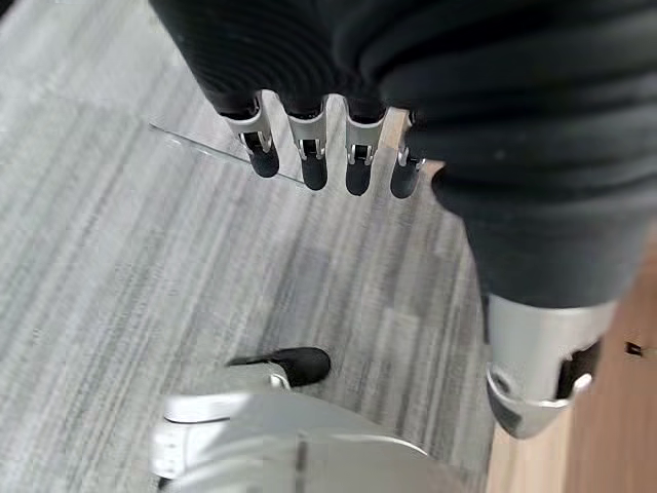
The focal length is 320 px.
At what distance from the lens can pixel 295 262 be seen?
63.2 centimetres

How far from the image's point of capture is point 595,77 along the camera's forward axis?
0.053 metres

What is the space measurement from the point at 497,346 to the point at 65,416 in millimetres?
650

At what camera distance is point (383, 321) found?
0.646 metres

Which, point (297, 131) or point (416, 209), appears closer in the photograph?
point (297, 131)

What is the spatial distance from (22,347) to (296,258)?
460 mm

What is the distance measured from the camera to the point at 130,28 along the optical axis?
2.150 feet

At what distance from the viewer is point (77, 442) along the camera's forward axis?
0.500m

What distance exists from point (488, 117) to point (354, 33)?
1.23 inches

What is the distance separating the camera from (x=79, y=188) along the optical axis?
0.575 m

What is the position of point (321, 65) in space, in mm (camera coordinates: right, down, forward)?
(-4, -51, 83)

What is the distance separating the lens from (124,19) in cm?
65.7

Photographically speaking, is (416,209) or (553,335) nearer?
(553,335)

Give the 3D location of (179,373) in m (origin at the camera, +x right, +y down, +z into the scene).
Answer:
(-0.266, 0.185, 0.549)

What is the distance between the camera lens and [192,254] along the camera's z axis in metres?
0.594

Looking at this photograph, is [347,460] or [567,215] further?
[347,460]

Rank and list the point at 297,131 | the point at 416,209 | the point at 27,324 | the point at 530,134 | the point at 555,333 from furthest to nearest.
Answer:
the point at 416,209, the point at 27,324, the point at 297,131, the point at 555,333, the point at 530,134

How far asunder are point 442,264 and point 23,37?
0.942 meters

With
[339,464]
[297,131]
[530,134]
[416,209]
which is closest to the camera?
[530,134]

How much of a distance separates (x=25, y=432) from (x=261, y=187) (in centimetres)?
54.9

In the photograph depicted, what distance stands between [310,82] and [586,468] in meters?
0.816

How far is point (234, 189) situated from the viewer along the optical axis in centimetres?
63.6

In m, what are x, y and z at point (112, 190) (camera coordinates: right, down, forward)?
(-0.404, -0.134, 0.586)
